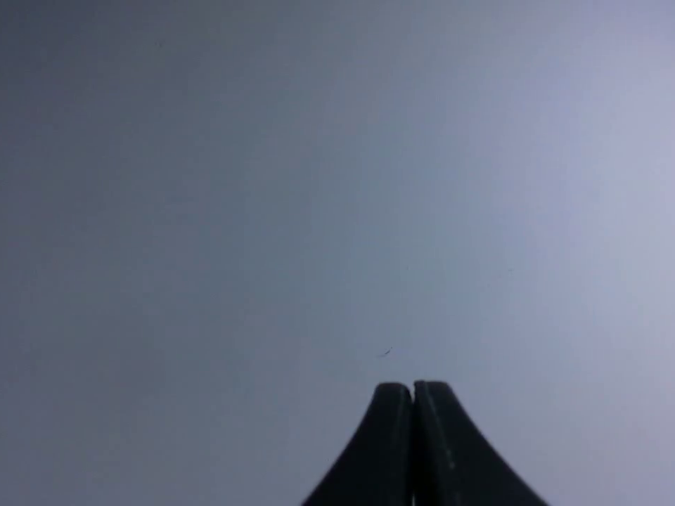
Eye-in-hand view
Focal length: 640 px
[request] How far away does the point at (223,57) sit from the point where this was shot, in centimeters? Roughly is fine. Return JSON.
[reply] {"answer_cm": 37}
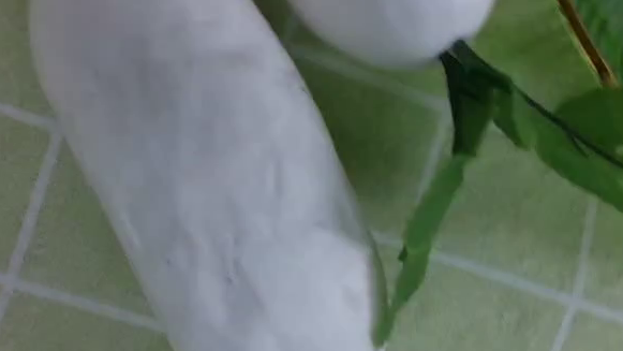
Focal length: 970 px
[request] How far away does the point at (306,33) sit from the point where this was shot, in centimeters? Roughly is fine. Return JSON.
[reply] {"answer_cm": 26}
